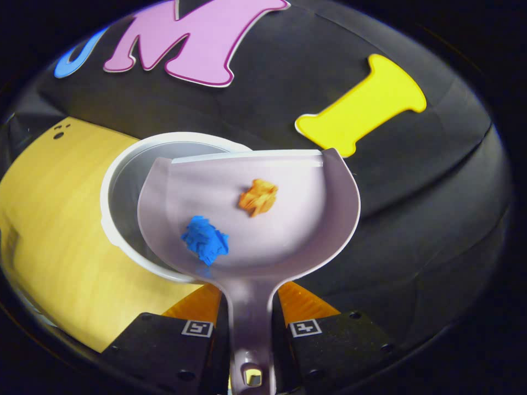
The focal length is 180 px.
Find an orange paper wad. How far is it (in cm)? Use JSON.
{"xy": [258, 197], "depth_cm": 17.4}
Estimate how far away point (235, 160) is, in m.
0.19
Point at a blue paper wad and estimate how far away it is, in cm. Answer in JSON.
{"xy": [205, 240], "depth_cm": 15.7}
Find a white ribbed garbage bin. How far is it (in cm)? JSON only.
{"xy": [119, 192], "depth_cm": 17.9}
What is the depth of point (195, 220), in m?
0.17
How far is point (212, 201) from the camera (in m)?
0.18
